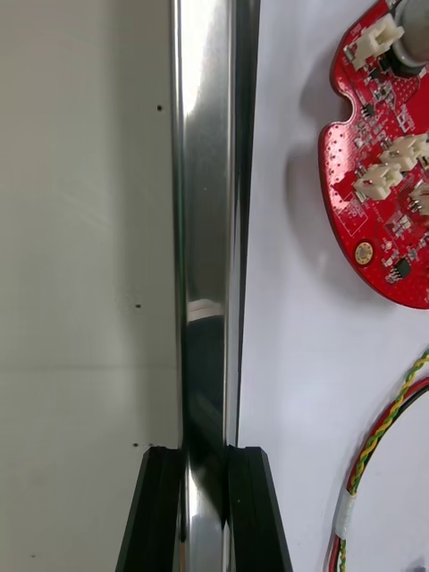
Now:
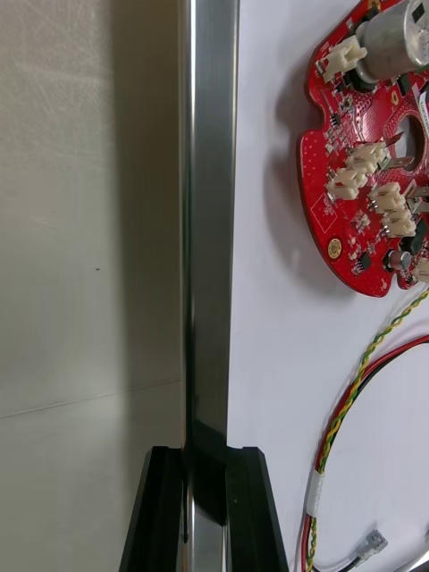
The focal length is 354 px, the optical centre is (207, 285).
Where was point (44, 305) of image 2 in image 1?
out of view
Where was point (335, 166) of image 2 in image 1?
moved
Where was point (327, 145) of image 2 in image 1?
moved
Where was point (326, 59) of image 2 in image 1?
moved
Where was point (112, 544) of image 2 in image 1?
out of view
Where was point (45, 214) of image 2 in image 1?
out of view
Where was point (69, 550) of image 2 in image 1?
out of view
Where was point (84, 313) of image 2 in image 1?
out of view
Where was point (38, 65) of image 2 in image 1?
out of view
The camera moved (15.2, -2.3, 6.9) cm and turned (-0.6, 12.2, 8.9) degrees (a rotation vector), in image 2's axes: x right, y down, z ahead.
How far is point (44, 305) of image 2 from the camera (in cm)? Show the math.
In image 1: out of view, so can't triangulate
Estimated depth ≈ 10.2 cm
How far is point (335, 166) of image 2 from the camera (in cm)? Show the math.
In image 1: it moved, so can't triangulate
Estimated depth ≈ 11.7 cm
